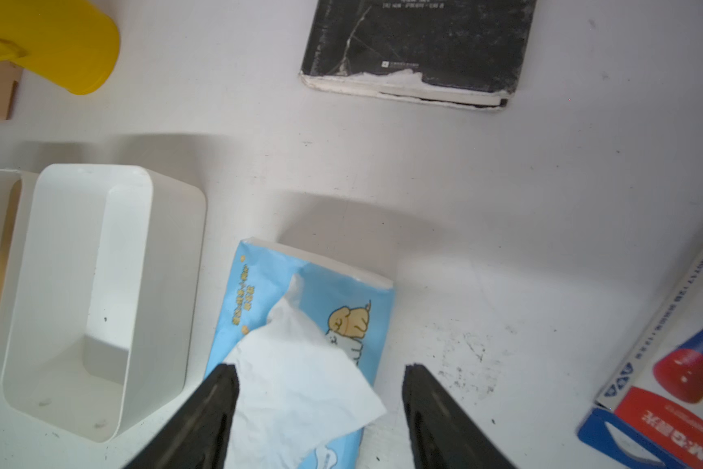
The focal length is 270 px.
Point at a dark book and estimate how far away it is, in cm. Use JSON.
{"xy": [411, 40], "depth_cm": 19.5}
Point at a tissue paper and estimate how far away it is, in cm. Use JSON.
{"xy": [308, 398], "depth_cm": 14.5}
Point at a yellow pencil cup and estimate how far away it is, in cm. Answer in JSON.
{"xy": [31, 23], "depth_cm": 23.7}
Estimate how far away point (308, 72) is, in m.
0.216
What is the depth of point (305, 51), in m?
0.219
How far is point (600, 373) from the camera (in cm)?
16.3
